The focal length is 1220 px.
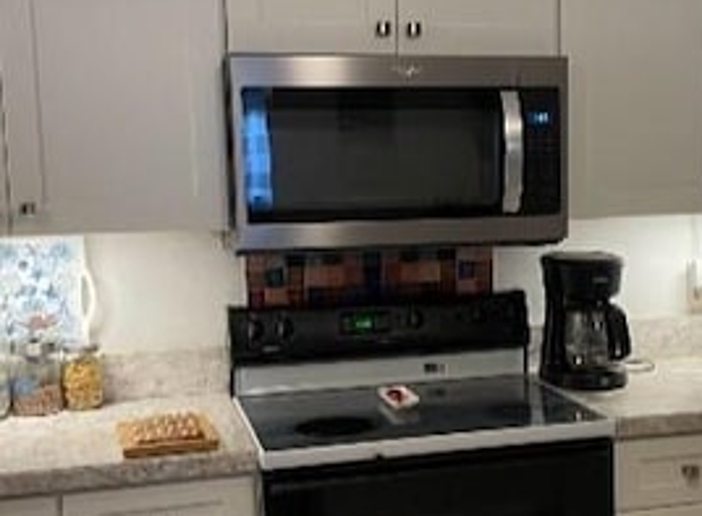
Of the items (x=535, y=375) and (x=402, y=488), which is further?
(x=535, y=375)

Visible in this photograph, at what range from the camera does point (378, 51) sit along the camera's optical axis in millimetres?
2774

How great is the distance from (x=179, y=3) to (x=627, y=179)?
1119 mm

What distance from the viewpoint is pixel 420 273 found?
3.05 metres

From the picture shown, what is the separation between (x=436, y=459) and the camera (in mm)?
2494

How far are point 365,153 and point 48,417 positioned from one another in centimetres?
93

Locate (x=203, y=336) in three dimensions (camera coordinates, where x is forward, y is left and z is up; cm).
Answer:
(304, 36, -19)

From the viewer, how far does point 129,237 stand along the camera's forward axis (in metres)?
3.01

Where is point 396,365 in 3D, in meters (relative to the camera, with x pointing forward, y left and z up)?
(3.00, -0.11, -0.26)

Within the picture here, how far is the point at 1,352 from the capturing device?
2888 mm

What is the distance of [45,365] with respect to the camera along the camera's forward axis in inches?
113

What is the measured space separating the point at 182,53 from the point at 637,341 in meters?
1.41

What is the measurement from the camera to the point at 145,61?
2696 mm

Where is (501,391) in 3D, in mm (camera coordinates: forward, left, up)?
(2880, -359, -318)

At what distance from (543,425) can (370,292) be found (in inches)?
25.5

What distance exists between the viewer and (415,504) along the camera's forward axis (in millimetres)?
2477

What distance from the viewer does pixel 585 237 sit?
3201mm

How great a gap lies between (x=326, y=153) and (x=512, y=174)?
1.36ft

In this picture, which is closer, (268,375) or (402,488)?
(402,488)

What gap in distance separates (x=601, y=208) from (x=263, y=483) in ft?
3.54
